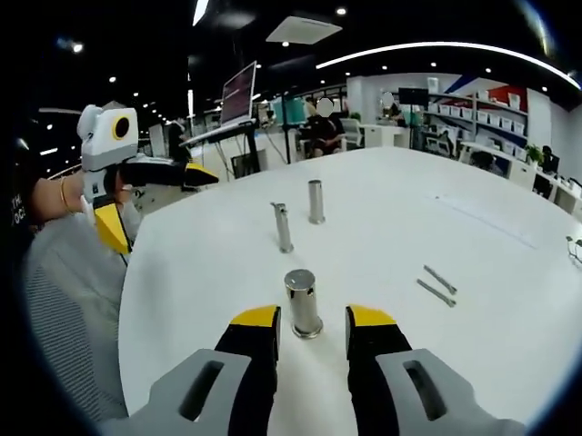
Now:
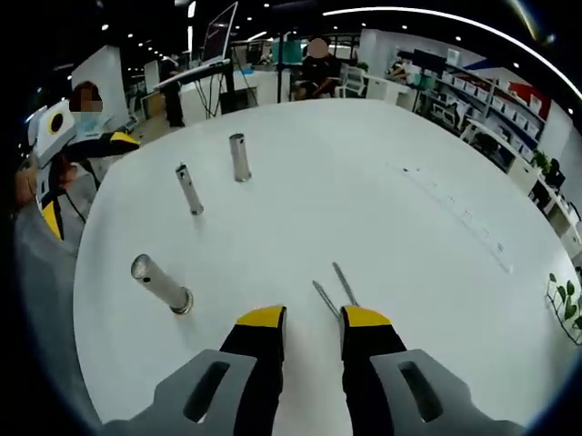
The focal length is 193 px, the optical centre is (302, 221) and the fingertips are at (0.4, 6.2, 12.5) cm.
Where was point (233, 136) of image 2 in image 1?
[311, 182]
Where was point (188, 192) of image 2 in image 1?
[283, 229]
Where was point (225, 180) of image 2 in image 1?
[300, 223]
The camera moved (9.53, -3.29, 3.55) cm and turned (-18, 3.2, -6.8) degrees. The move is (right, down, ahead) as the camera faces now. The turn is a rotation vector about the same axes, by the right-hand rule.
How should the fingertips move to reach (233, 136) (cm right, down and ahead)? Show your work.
In image 1: (311, 182)
Lens distortion: too large to triangulate
Depth ≈ 21.1 cm
Right of the camera ≈ -8.6 cm
Down from the camera ≈ -10.6 cm
Offset = (right, down, depth) − fingertips = (-8.6, -10.6, 21.1) − (0.4, 6.2, 12.5) = (-9.0, -16.8, 8.6) cm
Between the fingers? no
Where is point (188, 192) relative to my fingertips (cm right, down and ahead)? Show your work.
In image 1: (283, 229)
Lens distortion: too large to triangulate
Depth ≈ 18.6 cm
Right of the camera ≈ -12.8 cm
Down from the camera ≈ -3.3 cm
Offset = (right, down, depth) − fingertips = (-12.8, -3.3, 18.6) − (0.4, 6.2, 12.5) = (-13.2, -9.5, 6.1) cm
Between the fingers? no
